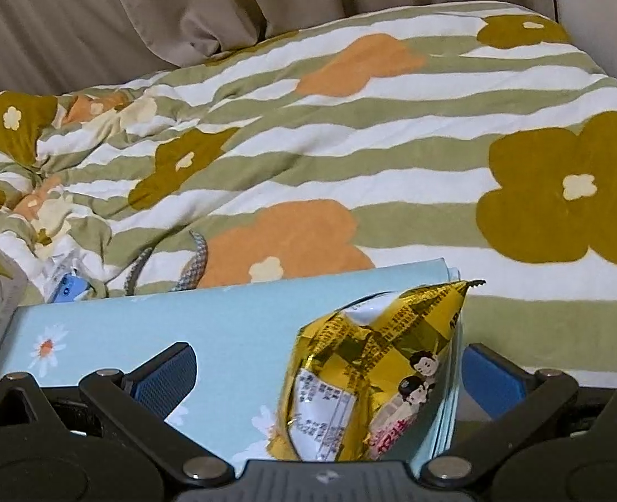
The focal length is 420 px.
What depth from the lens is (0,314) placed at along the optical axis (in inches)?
13.20

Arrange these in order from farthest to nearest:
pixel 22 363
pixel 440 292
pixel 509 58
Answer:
pixel 509 58
pixel 22 363
pixel 440 292

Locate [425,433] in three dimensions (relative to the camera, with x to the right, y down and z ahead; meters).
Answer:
(0.052, 0.082, 0.169)

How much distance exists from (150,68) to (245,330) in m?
1.368

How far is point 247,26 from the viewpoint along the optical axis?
1119 millimetres

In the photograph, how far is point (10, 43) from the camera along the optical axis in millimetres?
1152

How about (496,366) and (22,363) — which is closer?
(496,366)

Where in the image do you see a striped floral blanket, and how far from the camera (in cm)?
(348, 140), 66.8 cm

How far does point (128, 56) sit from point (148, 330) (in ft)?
4.441

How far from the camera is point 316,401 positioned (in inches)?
5.29

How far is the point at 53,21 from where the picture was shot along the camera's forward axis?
112.7 cm

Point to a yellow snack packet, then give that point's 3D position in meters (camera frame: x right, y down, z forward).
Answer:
[375, 368], at (0.026, 0.046, 0.157)

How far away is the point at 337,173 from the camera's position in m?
0.623

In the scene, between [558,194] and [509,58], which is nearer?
[558,194]

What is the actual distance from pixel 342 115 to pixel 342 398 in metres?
0.632

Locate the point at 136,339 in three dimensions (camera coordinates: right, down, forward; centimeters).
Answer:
(-12.5, 6.3, 27.8)

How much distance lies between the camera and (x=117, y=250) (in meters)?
0.673

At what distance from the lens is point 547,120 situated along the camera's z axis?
0.521 metres

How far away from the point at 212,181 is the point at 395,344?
56.8 cm
